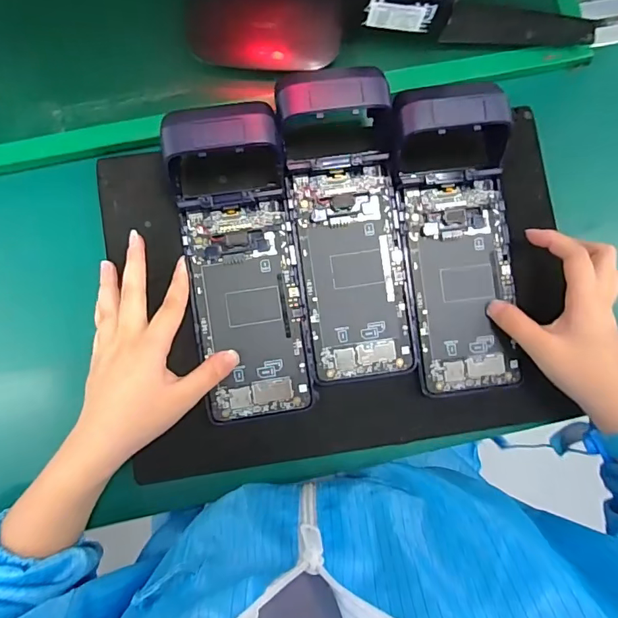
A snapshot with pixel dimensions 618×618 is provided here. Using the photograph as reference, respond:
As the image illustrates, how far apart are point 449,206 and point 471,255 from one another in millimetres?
41

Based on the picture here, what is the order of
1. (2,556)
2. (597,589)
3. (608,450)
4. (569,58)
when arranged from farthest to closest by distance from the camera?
1. (569,58)
2. (608,450)
3. (2,556)
4. (597,589)

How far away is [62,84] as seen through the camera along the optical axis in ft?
1.204

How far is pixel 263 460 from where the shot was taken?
0.369 metres

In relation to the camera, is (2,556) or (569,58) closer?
(2,556)

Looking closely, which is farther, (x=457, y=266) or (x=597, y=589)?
(x=457, y=266)

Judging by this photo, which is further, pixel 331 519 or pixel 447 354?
pixel 447 354

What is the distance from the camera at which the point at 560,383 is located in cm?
32.9

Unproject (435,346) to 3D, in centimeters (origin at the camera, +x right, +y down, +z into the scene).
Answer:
(9.6, 2.9, 35.4)

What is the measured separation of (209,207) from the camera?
1.117 feet

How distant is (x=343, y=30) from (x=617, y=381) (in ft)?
1.054

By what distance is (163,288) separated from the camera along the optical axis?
1.140 ft

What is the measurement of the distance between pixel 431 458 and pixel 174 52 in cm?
41.3

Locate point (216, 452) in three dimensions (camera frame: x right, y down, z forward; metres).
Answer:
(-0.072, 0.111, 0.365)

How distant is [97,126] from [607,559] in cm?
42.4

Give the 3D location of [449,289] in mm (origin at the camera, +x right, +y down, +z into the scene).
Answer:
(106, -15, 356)

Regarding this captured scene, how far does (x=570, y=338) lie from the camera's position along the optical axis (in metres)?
0.320

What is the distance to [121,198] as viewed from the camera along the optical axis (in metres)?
0.360

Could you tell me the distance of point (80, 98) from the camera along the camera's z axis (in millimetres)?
363

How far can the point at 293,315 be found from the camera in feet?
1.149

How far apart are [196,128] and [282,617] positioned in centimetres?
29.8

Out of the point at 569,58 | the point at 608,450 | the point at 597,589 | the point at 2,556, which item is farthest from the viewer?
the point at 569,58
